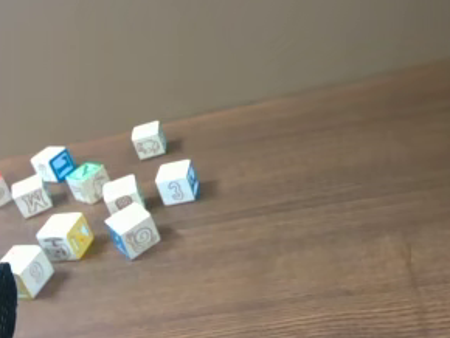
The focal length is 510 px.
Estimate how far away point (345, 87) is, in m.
0.605
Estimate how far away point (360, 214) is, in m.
0.391
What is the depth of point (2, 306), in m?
0.091
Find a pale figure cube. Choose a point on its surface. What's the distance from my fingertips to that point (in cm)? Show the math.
Where the fingertips would meet: at (256, 295), depth ≈ 9.5 cm
Pale figure cube: at (129, 222), depth ≈ 40.7 cm
Forward = object depth - fingertip depth = 40.7 - 9.5 = 31.2 cm
Right of the fingertips ≈ -10.3 cm
Down from the fingertips ≈ 5.6 cm
Straight-line distance = √(forward² + right² + down²) = √(31.2² + (-10.3)² + 5.6²) = 33.3 cm
